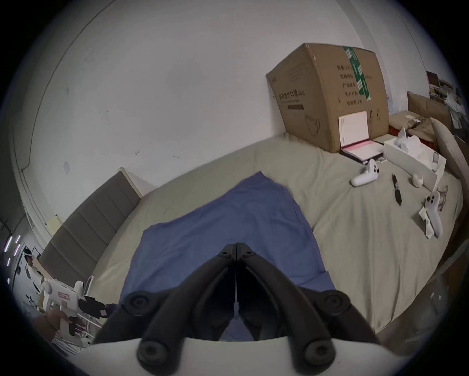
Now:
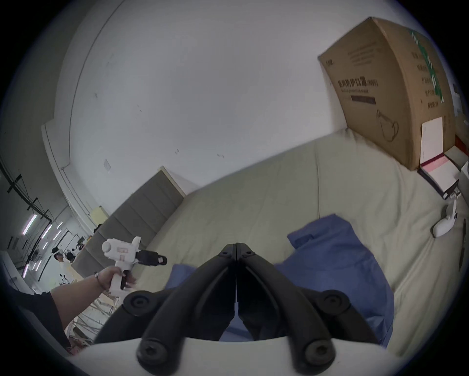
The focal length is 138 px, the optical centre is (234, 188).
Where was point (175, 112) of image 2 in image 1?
[139, 115]
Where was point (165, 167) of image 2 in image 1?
[124, 168]
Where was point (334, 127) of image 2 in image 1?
[274, 132]
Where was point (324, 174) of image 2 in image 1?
[260, 162]
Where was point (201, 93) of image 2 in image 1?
[165, 100]
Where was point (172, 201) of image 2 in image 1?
[130, 200]
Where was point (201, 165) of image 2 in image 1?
[158, 165]
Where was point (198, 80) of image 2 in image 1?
[164, 88]
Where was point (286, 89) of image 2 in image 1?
[235, 101]
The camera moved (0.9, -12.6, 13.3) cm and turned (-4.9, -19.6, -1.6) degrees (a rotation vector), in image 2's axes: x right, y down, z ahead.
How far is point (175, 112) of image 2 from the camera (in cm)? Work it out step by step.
Match in image 1: (139, 115)
Lens distortion: too large to triangulate
Depth by eye: about 90.3 cm
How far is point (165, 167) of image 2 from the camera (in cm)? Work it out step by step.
Match in image 1: (124, 168)
Lens distortion: too large to triangulate
Depth by eye: about 123.7 cm
